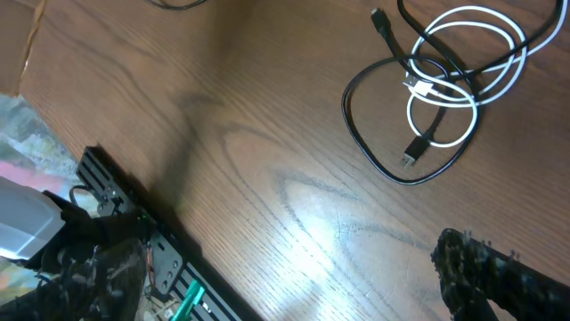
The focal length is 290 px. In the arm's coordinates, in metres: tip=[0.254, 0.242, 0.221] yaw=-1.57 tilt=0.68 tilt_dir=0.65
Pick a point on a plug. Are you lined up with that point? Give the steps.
Plug: at (419, 146)
Going straight down, the gripper lands at: (381, 211)
Error right in the image ~ 0.037 m
Error up in the image ~ 0.065 m
Image right, in the arm's axes = (cos(yaw), sin(yaw)) = (cos(-1.57), sin(-1.57)) = (0.001, -1.000)
Image up, in the arm's axes = (-sin(yaw), cos(yaw)) = (1.000, 0.001)
Move = error right * image right + error up * image up = 0.037 * (0.001, -1.000) + 0.065 * (1.000, 0.001) = (0.065, -0.037) m
Target = tip + move = (0.254, 0.242) + (0.065, -0.037) = (0.319, 0.205) m
Length of the move = sqrt(0.065**2 + (-0.037)**2) = 0.075 m
Lined up (within 0.02 m)? 0.075 >= 0.02, so no
